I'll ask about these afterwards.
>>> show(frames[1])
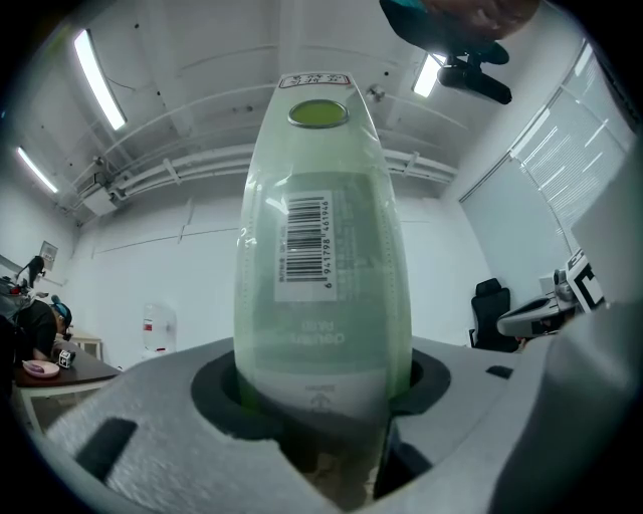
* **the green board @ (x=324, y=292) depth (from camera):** 6 cm
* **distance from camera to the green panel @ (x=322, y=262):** 7 cm
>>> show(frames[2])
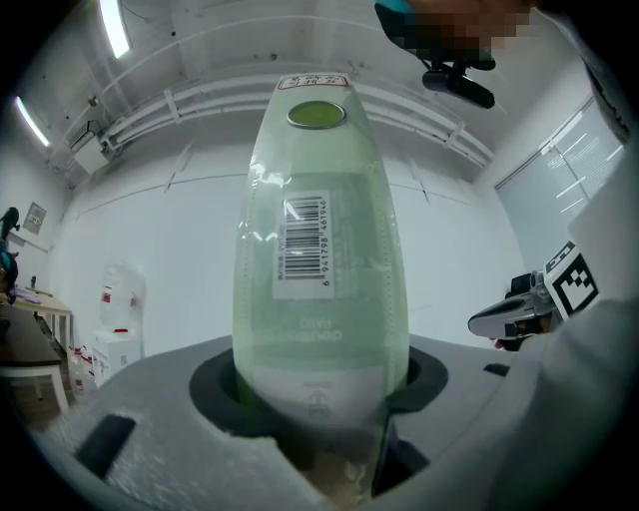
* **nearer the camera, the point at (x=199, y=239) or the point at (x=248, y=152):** The point at (x=199, y=239)
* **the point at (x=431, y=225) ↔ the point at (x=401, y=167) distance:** 73 cm
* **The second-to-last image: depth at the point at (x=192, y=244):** 141 cm
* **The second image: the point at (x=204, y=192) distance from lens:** 98 cm
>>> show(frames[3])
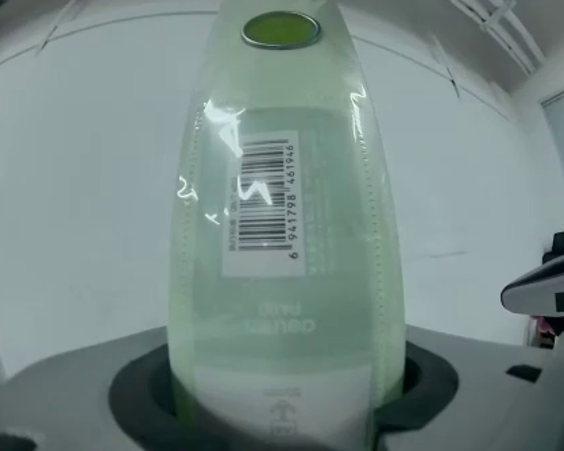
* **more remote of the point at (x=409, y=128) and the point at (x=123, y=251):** The point at (x=409, y=128)
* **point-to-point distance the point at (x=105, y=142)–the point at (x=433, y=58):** 182 cm
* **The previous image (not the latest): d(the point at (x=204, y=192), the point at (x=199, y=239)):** 43 cm
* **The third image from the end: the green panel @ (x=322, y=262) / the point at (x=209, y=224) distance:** 200 cm
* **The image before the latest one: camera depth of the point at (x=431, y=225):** 115 cm
